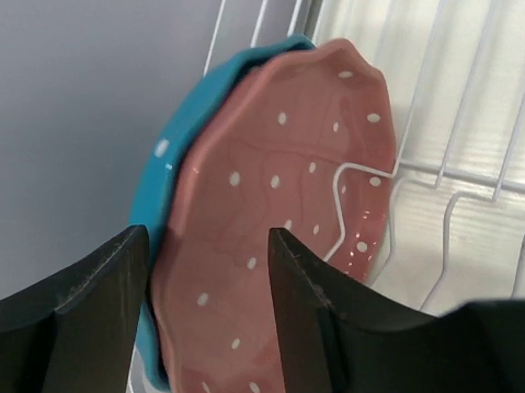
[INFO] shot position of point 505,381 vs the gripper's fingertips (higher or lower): lower
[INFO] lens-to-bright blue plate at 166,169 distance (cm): 15.4
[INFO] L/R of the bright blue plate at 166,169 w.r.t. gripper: left
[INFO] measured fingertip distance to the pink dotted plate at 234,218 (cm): 3.6
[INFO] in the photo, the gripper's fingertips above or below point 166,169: below
